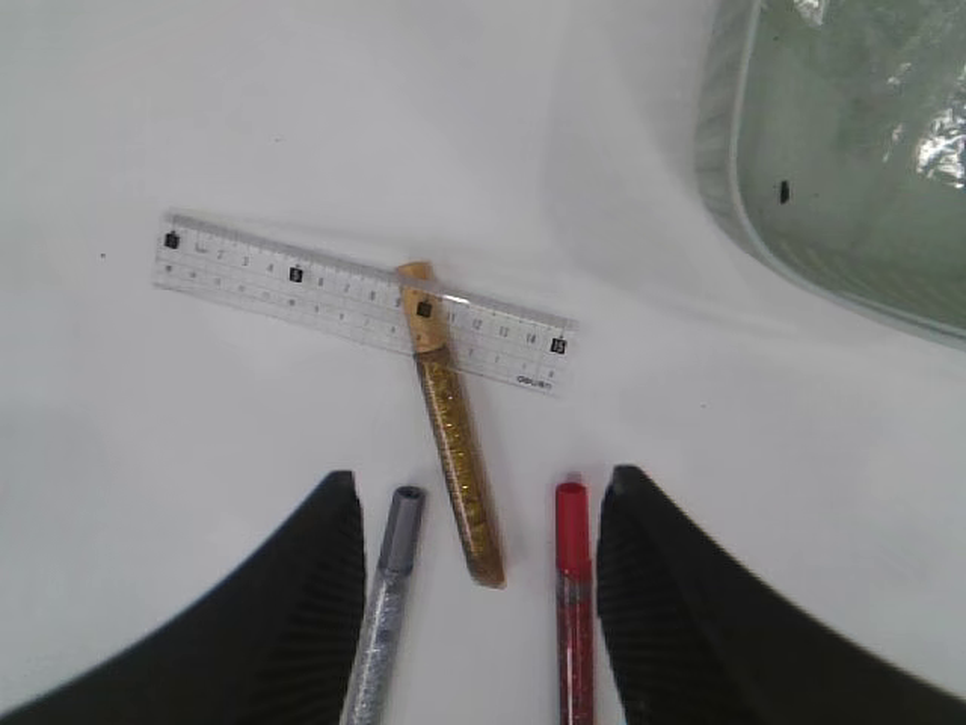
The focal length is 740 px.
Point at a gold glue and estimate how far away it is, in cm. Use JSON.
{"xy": [455, 438], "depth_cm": 27.5}
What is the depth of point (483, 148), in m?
0.27
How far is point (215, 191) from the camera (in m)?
0.28
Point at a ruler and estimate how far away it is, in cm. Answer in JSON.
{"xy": [364, 302], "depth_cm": 27.8}
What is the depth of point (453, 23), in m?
0.26
